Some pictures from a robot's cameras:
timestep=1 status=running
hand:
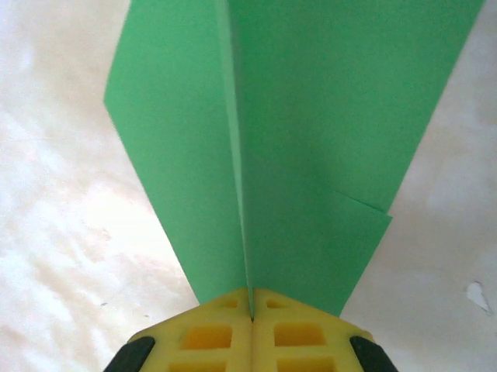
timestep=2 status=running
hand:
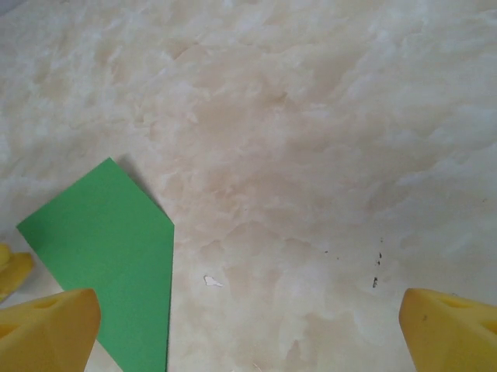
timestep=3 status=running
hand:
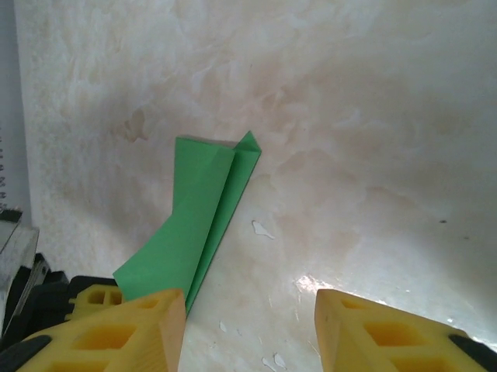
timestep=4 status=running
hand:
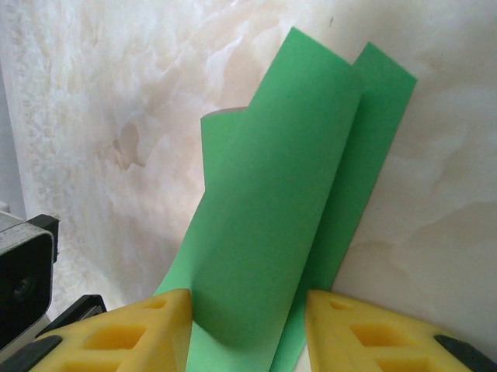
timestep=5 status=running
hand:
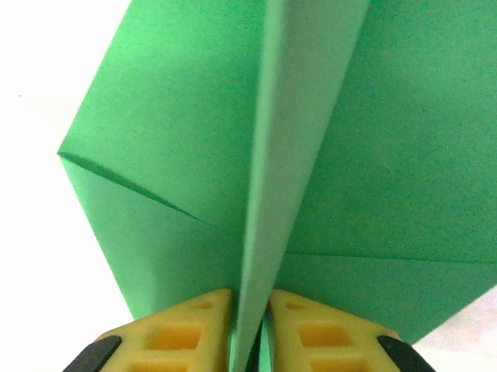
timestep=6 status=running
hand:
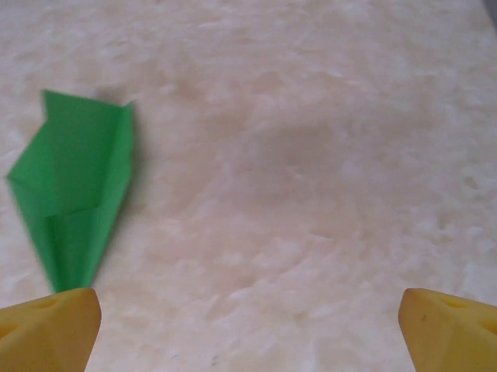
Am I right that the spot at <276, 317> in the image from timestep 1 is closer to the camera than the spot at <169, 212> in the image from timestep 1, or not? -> Yep
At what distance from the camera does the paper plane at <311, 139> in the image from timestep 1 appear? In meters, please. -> 0.09 m
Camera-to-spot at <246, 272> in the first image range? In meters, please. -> 0.10 m
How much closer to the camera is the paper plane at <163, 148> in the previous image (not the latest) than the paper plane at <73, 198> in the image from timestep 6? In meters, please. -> 0.18 m
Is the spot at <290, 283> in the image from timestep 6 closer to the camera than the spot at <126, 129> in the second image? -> Yep
